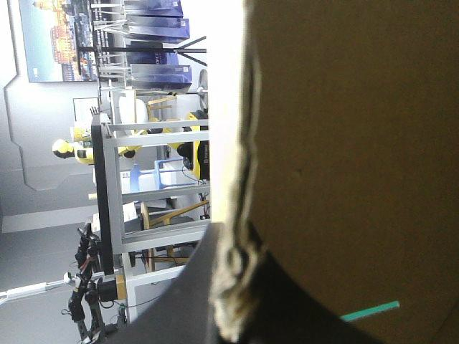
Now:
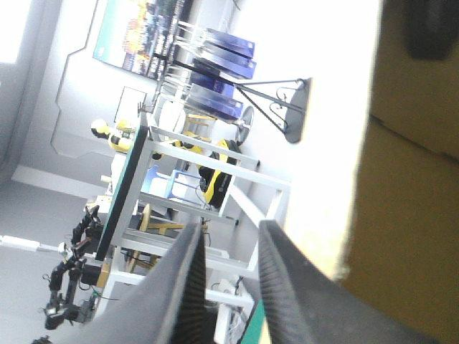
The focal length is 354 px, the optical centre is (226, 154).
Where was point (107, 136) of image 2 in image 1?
[72, 153]
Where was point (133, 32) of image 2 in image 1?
[60, 40]
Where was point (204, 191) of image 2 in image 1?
[191, 169]
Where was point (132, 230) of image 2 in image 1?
[132, 233]
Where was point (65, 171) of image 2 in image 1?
[52, 204]
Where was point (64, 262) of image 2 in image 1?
[76, 290]
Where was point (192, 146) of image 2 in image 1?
[161, 130]
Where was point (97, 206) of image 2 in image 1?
[89, 224]
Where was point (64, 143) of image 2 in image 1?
[39, 177]
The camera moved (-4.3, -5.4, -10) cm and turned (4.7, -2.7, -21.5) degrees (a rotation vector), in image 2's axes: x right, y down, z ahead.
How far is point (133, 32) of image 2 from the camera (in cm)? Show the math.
In image 1: (60, 40)
Lens distortion: small
With the camera's turn undone = (60, 40) rotated by (-4.7, 2.7, 21.5) degrees = (129, 25)
Shift in y = 25 - 32 = -7 px, too small to triangulate
Estimated depth ≈ 537.8 cm
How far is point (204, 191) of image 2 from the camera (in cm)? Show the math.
In image 1: (191, 169)
Lens distortion: small
With the camera's turn undone = (191, 169) rotated by (-4.7, 2.7, 21.5) degrees = (199, 187)
Shift in x = 199 - 204 = -5 px, too small to triangulate
Estimated depth ≈ 362.7 cm
